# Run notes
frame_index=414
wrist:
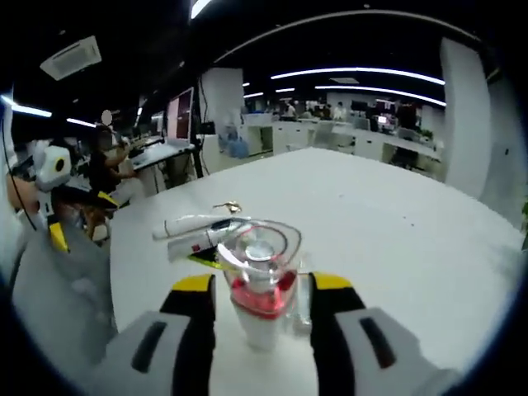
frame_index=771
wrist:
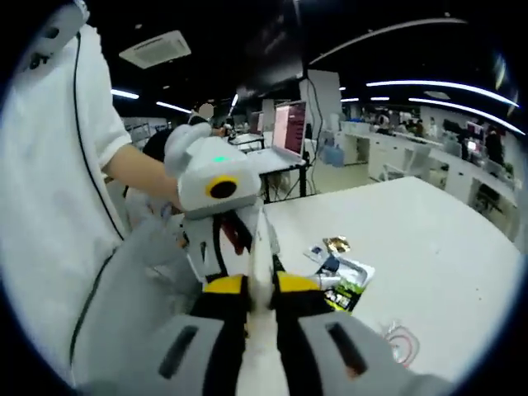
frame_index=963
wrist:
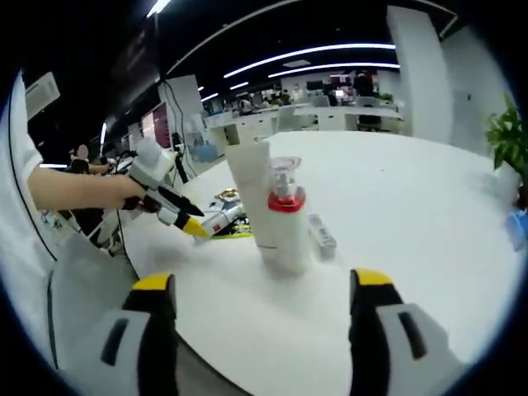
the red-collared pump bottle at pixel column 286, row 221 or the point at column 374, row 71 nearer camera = the red-collared pump bottle at pixel column 286, row 221
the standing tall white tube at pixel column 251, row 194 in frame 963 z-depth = 0.218 metres
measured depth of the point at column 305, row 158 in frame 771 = 0.666 metres
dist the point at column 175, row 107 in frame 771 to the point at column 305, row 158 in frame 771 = 5.645 metres
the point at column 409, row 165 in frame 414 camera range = 2.172 metres
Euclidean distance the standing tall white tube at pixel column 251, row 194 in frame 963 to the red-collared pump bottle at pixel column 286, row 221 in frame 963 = 0.058 metres
